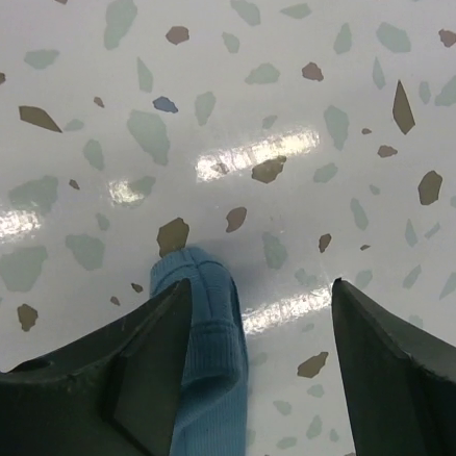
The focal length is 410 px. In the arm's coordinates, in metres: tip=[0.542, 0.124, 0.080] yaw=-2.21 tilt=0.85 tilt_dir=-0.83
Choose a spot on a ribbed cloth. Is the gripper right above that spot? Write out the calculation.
Ribbed cloth: pixel (210, 422)
Going straight down, the gripper lands at: (238, 271)
Error right in the image ≈ -0.015 m
Error up in the image ≈ -0.072 m
Image right, in the arm's axes = (cos(yaw), sin(yaw)) = (cos(-2.21), sin(-2.21)) = (-0.597, -0.803)
Image up, in the arm's axes = (-sin(yaw), cos(yaw)) = (0.803, -0.597)
Move = error right × image right + error up × image up = -0.015 × (-0.597, -0.803) + (-0.072) × (0.803, -0.597) = (-0.049, 0.055) m
Target = tip + move = (0.542, 0.124) + (-0.049, 0.055) = (0.493, 0.179) m
Length of the move = √((-0.049)² + 0.055²) = 0.074 m
Lined up (within 0.02 m)? 0.074 ≥ 0.02, so no
